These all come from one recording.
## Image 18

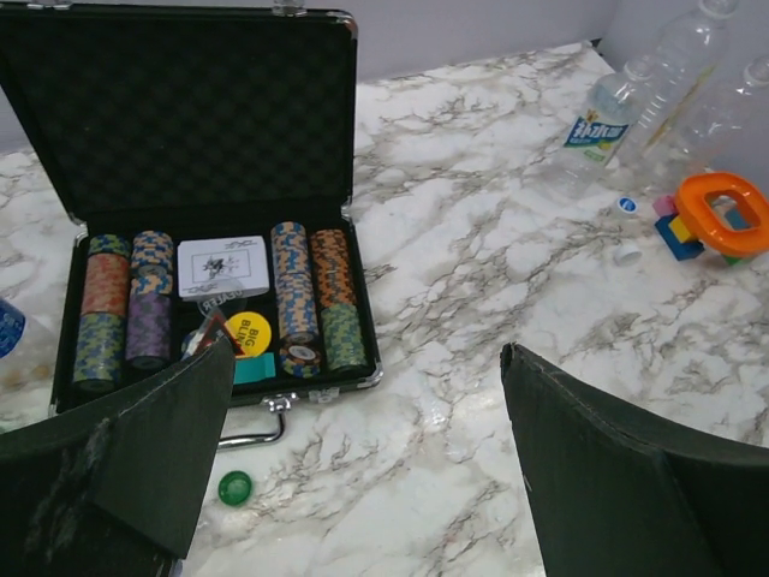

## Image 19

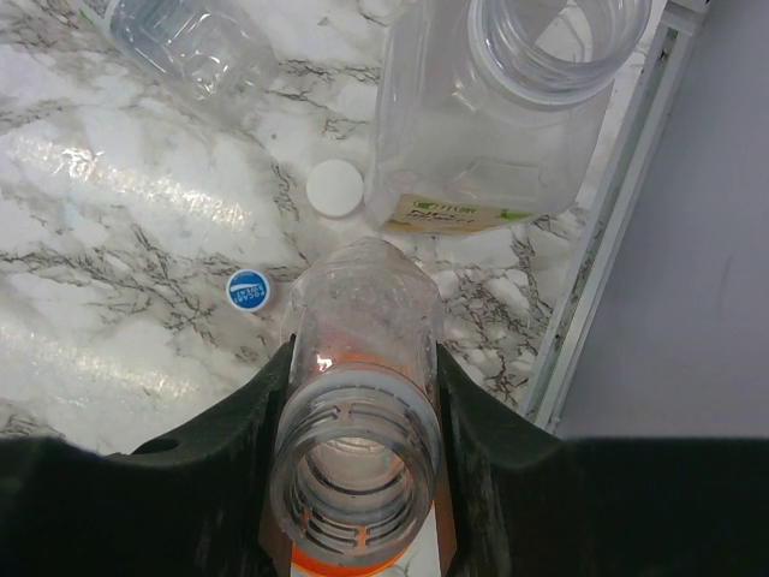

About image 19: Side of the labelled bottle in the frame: left.
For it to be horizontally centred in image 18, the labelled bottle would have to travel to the left.
